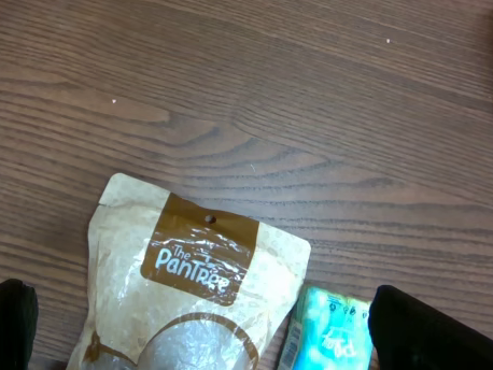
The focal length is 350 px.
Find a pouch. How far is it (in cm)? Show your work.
Location: (189, 251)
Edge pixels: (89, 269), (272, 333)
Size in the image = sqrt((272 - 89)^2 + (333 - 269)^2) = 194 px
Real size ≈ 13.1 cm
Depth = focal length * real size / size in the image = 350 * 13.1 / 194 = 23.6 cm
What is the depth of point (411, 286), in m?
0.269
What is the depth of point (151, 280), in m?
0.222
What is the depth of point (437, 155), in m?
0.289
